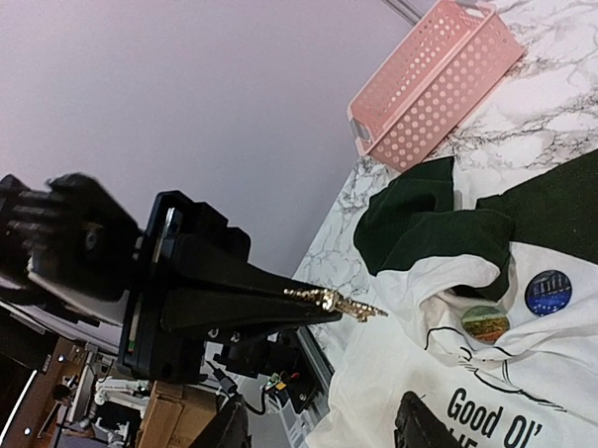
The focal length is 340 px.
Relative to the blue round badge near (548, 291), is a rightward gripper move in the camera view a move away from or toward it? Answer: toward
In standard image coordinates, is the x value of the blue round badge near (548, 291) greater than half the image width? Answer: yes
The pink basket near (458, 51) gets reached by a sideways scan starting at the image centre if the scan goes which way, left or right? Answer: right
